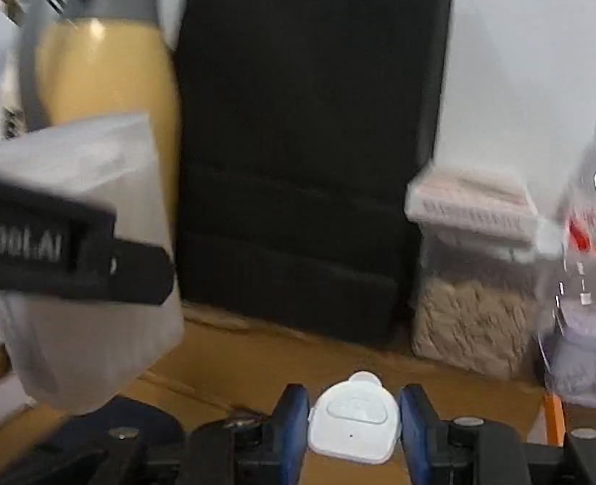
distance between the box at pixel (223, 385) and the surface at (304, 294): 6 in
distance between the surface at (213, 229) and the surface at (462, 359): 10 in
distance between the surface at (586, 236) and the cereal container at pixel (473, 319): 5 in
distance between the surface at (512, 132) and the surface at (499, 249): 7 in
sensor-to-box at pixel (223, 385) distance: 13 in
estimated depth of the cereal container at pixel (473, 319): 16 in
